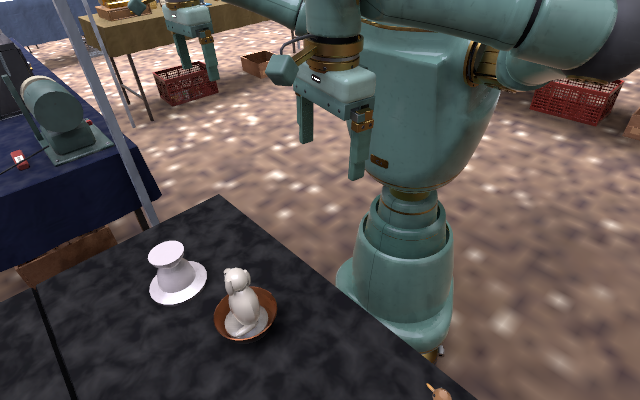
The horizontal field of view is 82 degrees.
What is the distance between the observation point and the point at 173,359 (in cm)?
68.2

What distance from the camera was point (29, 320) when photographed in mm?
770

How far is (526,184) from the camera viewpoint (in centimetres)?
229.2

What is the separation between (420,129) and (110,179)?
98.1 cm

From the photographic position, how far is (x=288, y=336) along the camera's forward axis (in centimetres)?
70.7

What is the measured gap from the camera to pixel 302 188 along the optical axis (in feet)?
7.850

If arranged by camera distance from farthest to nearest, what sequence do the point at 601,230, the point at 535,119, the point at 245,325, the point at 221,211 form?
1. the point at 535,119
2. the point at 601,230
3. the point at 221,211
4. the point at 245,325

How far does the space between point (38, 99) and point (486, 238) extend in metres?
1.952

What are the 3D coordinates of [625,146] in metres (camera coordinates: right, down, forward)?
(2.126, -0.372, 2.577)

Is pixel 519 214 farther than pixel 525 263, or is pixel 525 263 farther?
pixel 519 214

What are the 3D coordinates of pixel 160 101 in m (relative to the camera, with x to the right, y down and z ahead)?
(-1.612, -0.996, 3.742)

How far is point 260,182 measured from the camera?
8.120ft

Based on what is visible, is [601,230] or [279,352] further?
[601,230]

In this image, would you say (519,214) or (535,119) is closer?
(519,214)

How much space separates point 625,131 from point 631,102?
0.708 metres

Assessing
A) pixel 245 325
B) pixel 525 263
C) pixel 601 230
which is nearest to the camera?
pixel 245 325

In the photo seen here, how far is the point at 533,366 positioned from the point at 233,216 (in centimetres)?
124.8

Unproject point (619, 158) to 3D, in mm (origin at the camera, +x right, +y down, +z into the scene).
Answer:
(1992, -276, 2462)

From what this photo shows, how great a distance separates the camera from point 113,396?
24.97 inches

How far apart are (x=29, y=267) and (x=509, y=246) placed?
2.340 m

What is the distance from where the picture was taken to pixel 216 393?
62.8 cm

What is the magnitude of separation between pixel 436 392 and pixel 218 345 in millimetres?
397

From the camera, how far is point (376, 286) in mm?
1221
